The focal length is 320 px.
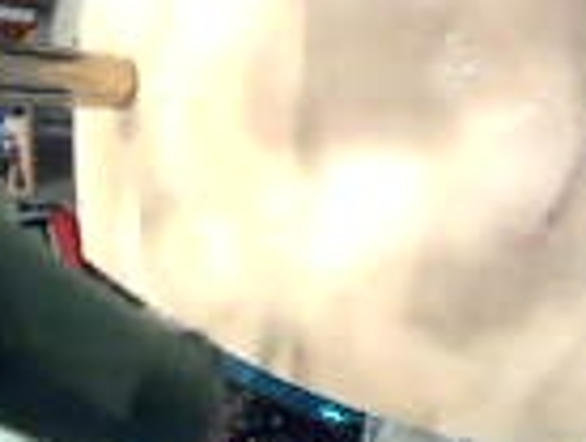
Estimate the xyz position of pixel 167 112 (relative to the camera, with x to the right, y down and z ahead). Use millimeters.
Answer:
(-202, -164, 468)

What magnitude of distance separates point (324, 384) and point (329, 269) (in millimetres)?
159

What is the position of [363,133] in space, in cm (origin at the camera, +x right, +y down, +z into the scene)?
(6.8, -8.2, 29.3)

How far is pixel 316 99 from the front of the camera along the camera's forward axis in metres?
0.31

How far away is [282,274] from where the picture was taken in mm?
390

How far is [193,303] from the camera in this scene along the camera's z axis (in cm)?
52.0

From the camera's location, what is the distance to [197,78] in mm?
414

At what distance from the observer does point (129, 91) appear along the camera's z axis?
504 mm

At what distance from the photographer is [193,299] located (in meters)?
0.52

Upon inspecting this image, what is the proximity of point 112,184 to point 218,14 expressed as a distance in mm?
435

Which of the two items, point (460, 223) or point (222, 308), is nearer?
point (460, 223)

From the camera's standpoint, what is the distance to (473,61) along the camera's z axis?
21.9 cm

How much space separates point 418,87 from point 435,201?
104 mm

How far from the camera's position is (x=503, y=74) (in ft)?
0.68

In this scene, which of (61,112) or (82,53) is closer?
(82,53)

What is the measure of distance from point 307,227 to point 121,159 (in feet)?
1.46

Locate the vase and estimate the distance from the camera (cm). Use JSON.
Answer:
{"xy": [74, 78], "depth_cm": 42.2}
